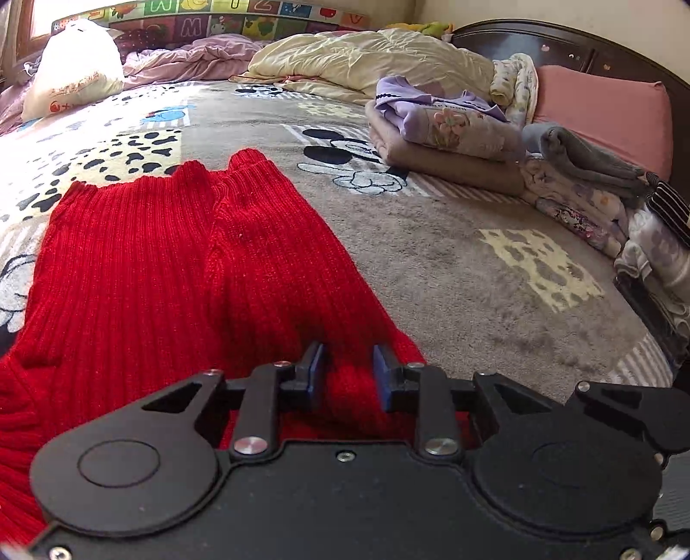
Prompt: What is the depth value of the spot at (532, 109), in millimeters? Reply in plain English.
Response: The range from the camera to the spot at (532, 109) is 823mm.

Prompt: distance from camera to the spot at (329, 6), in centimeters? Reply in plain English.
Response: In camera coordinates, the spot at (329, 6) has a depth of 127.1cm.

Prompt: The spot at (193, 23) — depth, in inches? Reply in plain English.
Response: The z-distance from the camera to the spot at (193, 23) is 41.5in.

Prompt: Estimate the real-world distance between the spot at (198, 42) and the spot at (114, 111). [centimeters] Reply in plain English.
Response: The segment joining the spot at (198, 42) and the spot at (114, 111) has a length of 76.7cm.

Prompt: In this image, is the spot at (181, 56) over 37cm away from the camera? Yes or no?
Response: yes

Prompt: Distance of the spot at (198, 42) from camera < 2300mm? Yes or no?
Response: yes

